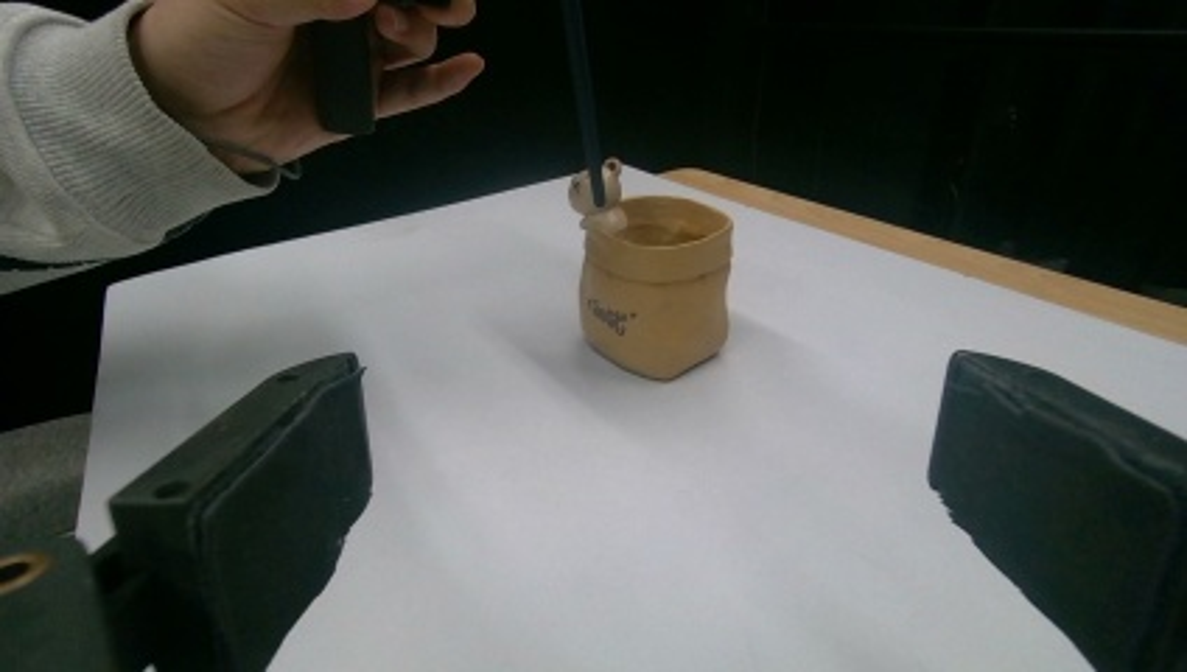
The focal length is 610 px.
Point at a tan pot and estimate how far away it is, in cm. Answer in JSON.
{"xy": [656, 264], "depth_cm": 28.9}
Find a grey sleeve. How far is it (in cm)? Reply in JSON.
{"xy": [110, 175], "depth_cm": 25.3}
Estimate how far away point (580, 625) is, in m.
0.203
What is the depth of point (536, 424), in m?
0.298
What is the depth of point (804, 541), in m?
0.229
